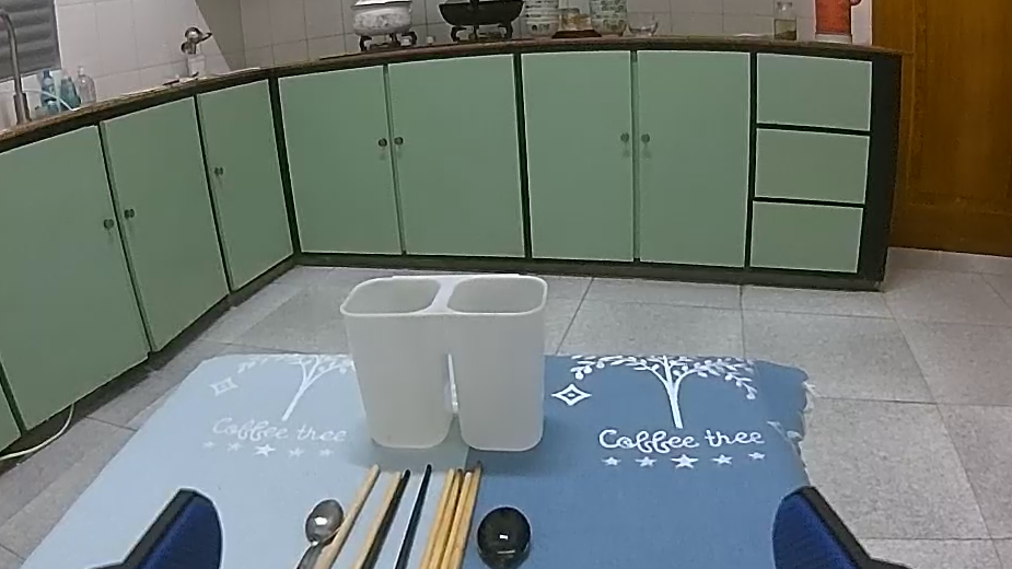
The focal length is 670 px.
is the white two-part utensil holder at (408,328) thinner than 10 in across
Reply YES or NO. YES.
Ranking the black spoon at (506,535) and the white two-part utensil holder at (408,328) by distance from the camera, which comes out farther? The white two-part utensil holder.
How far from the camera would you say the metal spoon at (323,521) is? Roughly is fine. About 45 cm.
